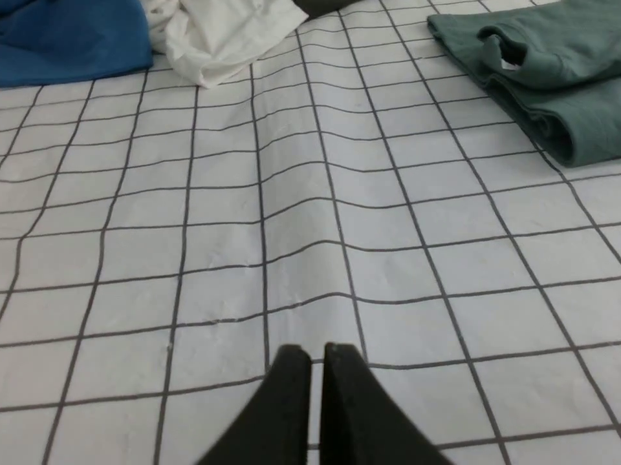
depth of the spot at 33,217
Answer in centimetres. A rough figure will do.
Looks like 38 centimetres.

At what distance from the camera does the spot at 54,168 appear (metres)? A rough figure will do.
I'd say 0.42 metres.

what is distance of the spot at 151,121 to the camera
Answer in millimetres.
Around 467 millimetres.

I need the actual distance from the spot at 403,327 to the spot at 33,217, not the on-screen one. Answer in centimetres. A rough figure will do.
They're about 25 centimetres apart.

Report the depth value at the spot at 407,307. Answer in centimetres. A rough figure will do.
30 centimetres.

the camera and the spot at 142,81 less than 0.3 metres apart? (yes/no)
no

